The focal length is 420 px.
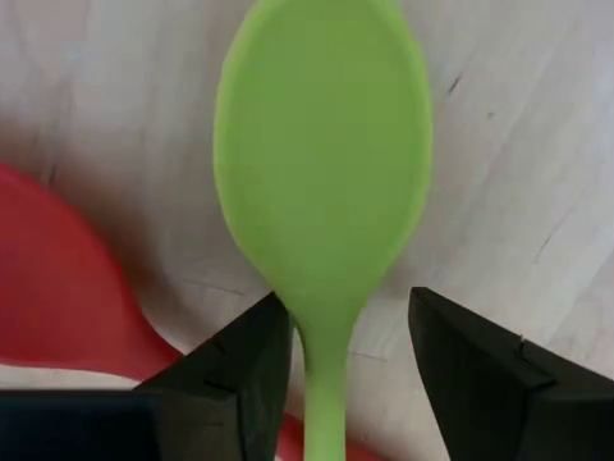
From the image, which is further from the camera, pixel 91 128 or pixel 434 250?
pixel 434 250

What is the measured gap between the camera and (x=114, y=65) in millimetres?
75

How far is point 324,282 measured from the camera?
86 mm

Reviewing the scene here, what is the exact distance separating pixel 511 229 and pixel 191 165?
7.7 cm

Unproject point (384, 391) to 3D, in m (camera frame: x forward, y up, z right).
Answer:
(0.115, -0.045, 0.022)

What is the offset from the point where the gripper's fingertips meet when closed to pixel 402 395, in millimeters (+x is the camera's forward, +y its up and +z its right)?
(8, -27, 16)

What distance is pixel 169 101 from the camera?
0.256 ft

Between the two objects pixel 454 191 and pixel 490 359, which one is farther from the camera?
pixel 454 191

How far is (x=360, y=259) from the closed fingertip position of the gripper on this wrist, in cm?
2.7

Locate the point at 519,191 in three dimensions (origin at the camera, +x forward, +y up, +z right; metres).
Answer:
(0.098, 0.009, 0.051)

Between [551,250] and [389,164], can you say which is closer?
[389,164]

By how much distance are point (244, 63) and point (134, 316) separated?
5.8 centimetres

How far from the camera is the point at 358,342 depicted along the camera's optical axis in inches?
4.21

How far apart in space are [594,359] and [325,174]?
10.7 centimetres

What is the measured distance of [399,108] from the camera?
7.9cm

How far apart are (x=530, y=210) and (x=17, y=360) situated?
0.121 meters

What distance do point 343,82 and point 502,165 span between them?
0.044 meters

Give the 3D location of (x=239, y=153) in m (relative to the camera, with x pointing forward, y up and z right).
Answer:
(0.077, 0.014, -0.013)

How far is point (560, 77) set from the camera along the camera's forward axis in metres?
0.089

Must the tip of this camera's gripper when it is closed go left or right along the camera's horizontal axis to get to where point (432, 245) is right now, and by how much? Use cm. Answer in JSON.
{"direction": "right", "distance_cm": 2.0}

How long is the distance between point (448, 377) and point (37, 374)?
0.095 m

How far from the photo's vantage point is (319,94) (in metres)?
0.076

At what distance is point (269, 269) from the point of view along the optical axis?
8.4 centimetres

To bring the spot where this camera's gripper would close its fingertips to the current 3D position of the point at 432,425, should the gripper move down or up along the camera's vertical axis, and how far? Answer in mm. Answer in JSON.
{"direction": "down", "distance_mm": 40}

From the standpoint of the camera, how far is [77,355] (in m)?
0.087
